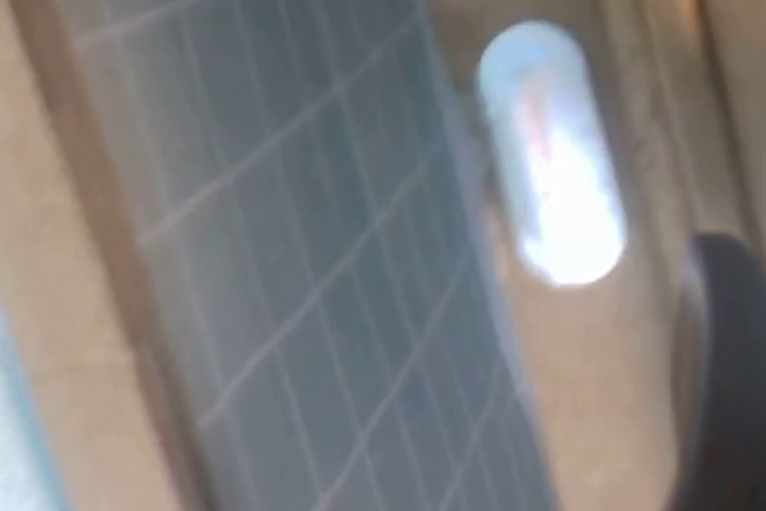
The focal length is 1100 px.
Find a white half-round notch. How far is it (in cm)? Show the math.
Position in the image: (557, 172)
Endpoints: (519, 24), (583, 283)
Span in the image = √((583 - 519)² + (283 - 24)²) = 267 px
True span ≈ 4.0 cm
Depth = focal length × true span / span in the image = 1100 × 4.0 / 267 = 16.5 cm
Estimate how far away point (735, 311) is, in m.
0.09
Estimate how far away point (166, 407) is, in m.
0.21
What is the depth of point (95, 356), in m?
0.21
